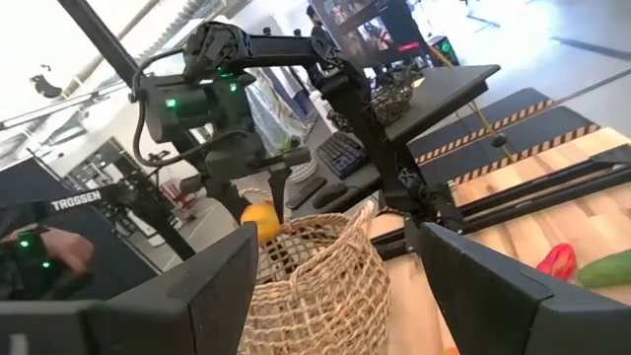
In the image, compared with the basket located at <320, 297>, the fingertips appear higher.
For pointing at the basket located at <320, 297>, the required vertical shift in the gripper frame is down.
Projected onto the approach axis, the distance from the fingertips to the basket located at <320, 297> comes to 295 millimetres.
